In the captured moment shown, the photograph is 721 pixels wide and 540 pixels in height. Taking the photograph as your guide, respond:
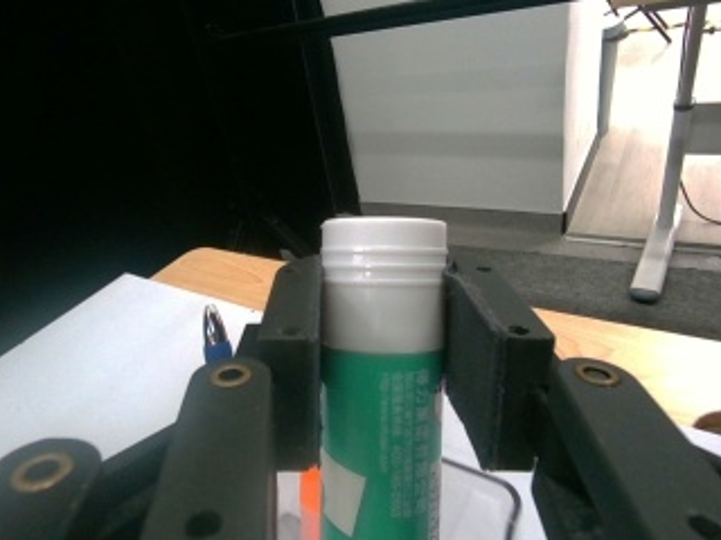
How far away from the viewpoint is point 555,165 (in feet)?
5.00

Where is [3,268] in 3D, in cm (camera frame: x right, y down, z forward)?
(-55.9, -0.2, 73.7)

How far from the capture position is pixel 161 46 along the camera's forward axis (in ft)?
3.27

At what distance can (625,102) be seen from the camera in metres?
2.55

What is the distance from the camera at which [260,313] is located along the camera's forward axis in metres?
0.43

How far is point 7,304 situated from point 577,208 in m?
1.66

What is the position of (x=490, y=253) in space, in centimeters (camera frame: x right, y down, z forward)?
(42.3, -5.6, 162.8)

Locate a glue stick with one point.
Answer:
[381, 372]

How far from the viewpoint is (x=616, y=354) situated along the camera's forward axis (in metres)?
0.34

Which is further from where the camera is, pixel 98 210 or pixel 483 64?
pixel 483 64

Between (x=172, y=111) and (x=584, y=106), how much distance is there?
4.536ft

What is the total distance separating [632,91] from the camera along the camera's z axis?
104.48 inches

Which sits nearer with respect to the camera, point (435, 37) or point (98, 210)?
point (98, 210)

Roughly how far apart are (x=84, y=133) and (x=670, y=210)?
58.87 inches

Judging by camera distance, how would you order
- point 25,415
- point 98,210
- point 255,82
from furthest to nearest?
point 255,82
point 98,210
point 25,415

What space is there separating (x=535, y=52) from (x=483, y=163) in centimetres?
36.6

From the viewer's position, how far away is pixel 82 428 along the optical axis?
1.123 ft

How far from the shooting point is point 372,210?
1979 mm
